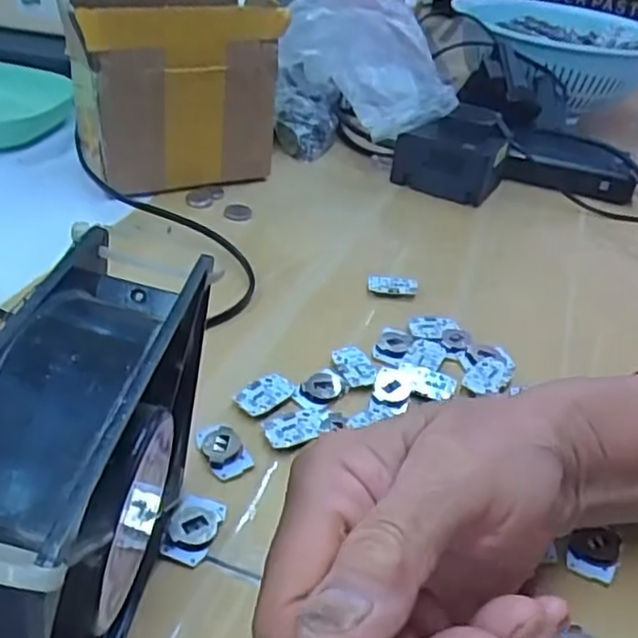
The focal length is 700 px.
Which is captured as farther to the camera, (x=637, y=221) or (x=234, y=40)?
(x=637, y=221)

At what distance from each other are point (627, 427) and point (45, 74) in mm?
529

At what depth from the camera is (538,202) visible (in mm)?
569

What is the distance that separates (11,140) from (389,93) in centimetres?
29.4

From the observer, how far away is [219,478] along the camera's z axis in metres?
0.291

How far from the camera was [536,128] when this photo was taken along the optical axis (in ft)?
2.045

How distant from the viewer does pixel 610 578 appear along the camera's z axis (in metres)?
0.271

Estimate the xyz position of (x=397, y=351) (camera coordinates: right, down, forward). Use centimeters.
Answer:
(4.2, 1.7, 37.1)

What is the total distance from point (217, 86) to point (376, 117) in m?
0.143

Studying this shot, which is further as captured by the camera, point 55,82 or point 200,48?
point 55,82

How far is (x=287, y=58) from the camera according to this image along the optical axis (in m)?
0.552

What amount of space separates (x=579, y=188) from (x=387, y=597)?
49.0 cm

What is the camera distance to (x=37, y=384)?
158 millimetres

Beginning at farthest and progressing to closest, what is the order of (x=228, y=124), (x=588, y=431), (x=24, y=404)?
(x=228, y=124)
(x=588, y=431)
(x=24, y=404)

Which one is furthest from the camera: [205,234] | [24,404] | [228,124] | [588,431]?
[228,124]

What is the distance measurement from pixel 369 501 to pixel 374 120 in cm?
41.9

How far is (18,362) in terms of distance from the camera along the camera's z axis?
0.160 metres

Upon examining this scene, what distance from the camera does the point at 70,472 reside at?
0.489 ft

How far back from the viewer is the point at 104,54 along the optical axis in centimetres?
42.2

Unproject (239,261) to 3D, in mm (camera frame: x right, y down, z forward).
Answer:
(-48, -35, 421)

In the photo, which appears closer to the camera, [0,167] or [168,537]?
[168,537]

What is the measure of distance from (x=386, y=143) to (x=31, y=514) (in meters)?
0.477

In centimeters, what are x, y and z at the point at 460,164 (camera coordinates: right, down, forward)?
(10.7, -11.7, 52.7)
